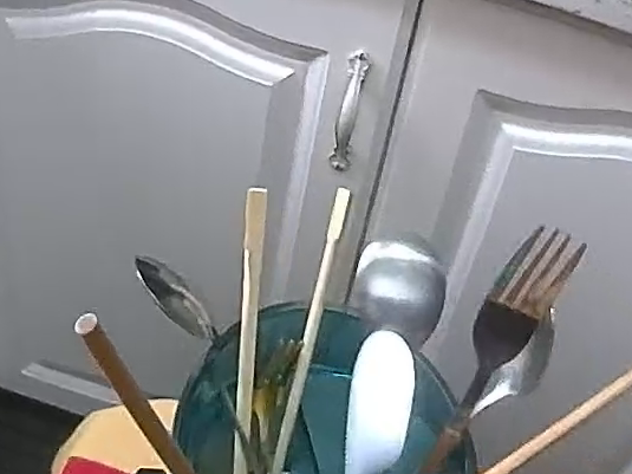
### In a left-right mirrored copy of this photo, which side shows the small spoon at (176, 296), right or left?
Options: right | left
right

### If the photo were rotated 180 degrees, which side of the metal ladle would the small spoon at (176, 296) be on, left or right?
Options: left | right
right

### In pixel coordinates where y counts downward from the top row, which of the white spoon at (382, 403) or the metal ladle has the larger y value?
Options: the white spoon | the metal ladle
the white spoon

